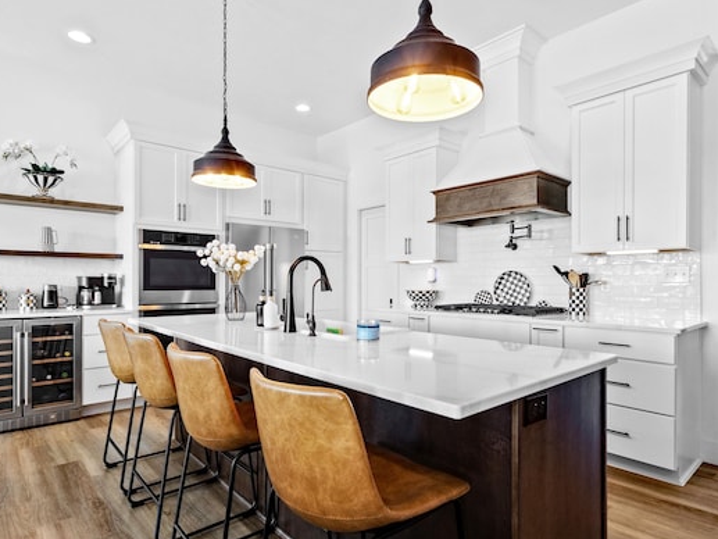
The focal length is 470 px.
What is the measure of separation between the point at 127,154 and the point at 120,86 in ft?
2.72

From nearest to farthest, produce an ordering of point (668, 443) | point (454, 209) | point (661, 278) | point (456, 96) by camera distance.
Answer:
point (456, 96)
point (668, 443)
point (661, 278)
point (454, 209)

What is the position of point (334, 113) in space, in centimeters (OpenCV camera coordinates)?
(-29, -184, 553)

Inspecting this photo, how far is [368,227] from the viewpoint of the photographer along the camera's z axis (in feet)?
19.0

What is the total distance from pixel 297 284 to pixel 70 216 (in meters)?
2.36

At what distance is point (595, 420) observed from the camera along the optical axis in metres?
1.67

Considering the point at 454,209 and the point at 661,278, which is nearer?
the point at 661,278

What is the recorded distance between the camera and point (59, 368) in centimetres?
396

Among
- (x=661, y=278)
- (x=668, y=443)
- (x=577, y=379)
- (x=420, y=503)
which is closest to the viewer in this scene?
(x=420, y=503)

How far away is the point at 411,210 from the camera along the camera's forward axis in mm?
4712

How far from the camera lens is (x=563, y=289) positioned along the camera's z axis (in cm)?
372

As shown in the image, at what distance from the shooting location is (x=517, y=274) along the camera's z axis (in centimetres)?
403

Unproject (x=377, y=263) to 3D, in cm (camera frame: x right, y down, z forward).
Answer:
(22, -8, 566)

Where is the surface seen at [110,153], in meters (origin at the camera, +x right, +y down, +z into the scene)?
(-2.47, -1.16, 4.73)

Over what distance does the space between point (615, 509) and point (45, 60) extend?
5543mm

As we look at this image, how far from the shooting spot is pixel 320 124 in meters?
5.91

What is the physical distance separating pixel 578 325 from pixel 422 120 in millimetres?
1797

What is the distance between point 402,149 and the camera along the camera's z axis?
4.81m

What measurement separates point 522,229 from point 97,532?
3.53 m

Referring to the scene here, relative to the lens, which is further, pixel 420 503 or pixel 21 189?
pixel 21 189

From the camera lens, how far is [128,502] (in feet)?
8.09

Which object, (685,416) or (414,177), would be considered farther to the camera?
(414,177)

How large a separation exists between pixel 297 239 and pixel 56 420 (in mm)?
2882
